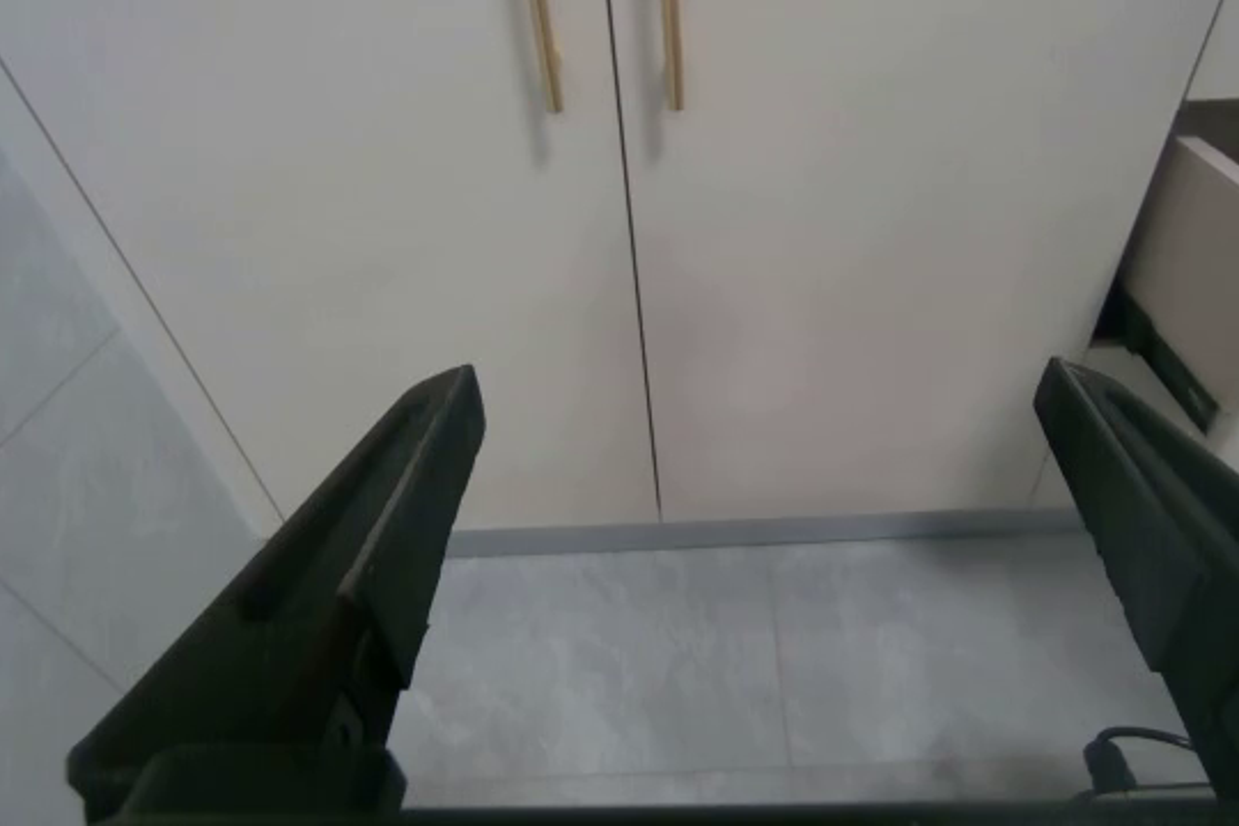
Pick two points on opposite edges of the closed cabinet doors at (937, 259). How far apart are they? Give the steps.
Physical size ≈ 41.8 cm
Edge pixels: (636, 259), (1118, 259)
Size in the image = 1118 - 636 = 482 px
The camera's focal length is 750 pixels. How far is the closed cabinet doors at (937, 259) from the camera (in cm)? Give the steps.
Distance from the camera = focal length · physical size / size in the image = 750 · 41.8 / 482 = 65.0 cm
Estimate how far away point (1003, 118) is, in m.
0.558
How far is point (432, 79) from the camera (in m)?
0.510
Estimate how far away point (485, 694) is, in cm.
84.2
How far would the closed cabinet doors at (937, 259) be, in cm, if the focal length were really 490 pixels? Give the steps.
Distance from the camera = focal length · physical size / size in the image = 490 · 41.8 / 482 = 42.5 cm
